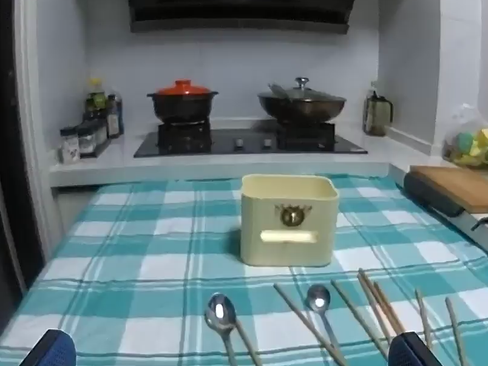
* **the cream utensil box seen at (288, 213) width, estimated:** 15.4 cm
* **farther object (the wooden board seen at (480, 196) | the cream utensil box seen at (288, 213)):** the wooden board
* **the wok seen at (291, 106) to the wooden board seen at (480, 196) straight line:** 66.8 cm
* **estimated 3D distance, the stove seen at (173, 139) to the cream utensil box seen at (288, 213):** 73.7 cm
